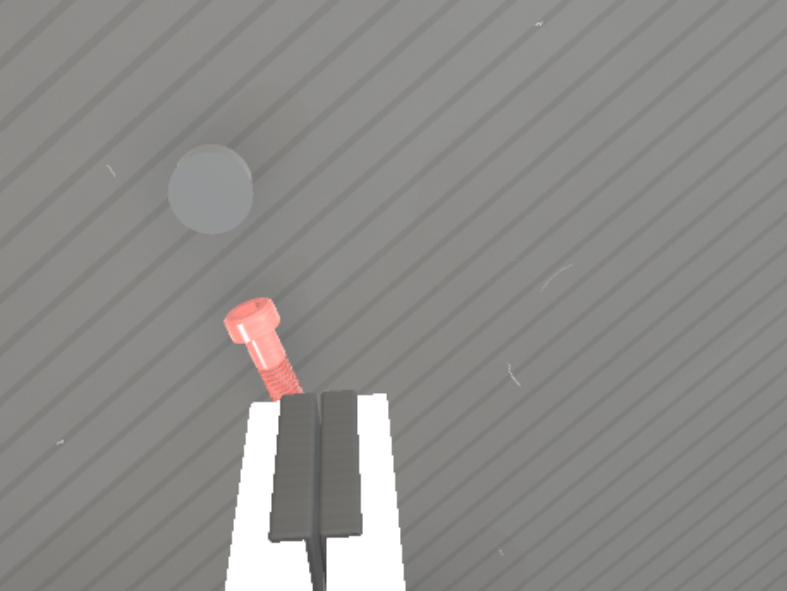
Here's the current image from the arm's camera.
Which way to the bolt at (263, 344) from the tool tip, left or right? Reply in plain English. Measured against the claw, the bolt at (263, 344) lies left.
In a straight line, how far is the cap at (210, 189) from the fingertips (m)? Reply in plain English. Distance from the claw tips to the cap at (210, 189) is estimated at 0.055 m.
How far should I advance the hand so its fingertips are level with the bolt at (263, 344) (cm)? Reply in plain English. Measured along the approach axis, the fingertips are short of the bolt at (263, 344) by 3.0 cm.
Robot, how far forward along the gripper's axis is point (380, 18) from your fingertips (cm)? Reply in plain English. The approach-axis offset between the TCP and point (380, 18) is 6.3 cm.
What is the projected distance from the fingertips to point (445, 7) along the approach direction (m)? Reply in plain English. Looking down the gripper's axis, the fingertips are behind point (445, 7) by 0.066 m.
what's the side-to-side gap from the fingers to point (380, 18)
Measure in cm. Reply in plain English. The side-to-side move that centers the gripper on point (380, 18) is 1.5 cm to the right.
